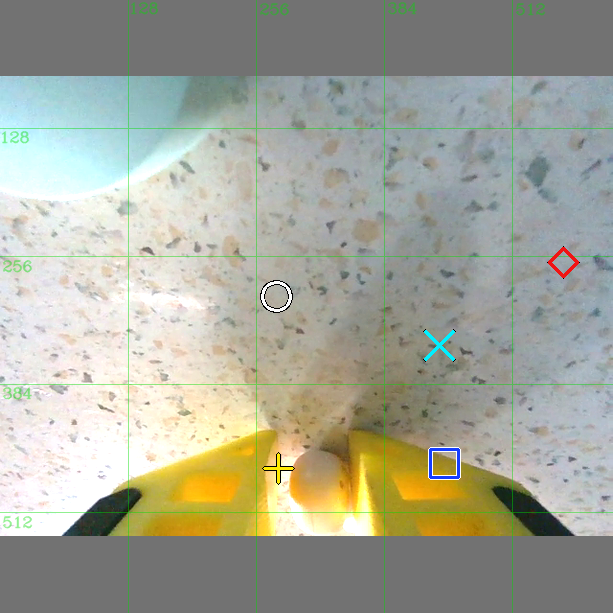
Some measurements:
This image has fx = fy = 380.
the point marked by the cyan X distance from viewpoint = 7 cm
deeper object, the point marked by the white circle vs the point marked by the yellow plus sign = the point marked by the yellow plus sign
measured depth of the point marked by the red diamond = 6 cm
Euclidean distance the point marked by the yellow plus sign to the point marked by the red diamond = 8 cm
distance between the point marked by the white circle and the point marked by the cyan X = 3 cm
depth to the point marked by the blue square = 7 cm
